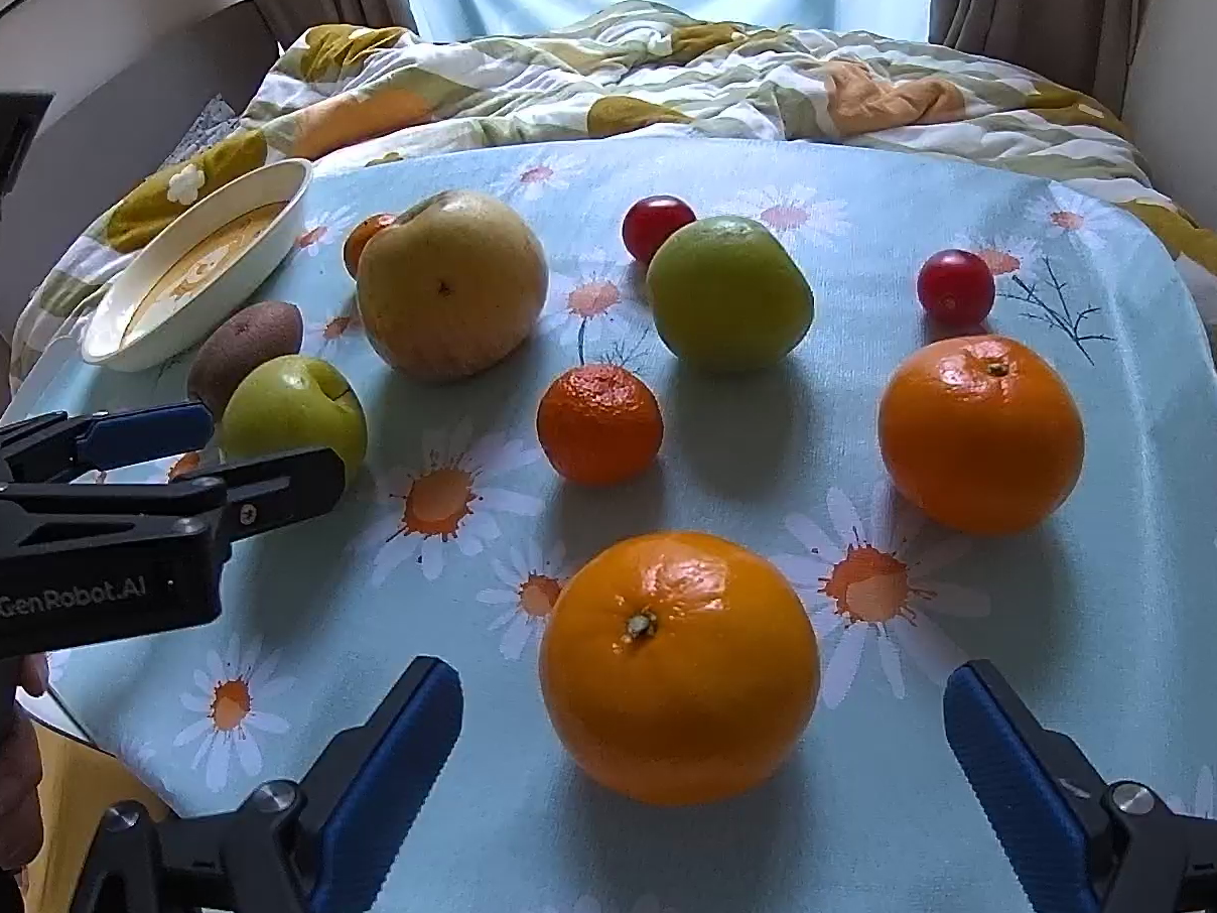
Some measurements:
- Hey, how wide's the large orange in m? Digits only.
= 0.055
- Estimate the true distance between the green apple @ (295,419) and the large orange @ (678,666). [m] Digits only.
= 0.142
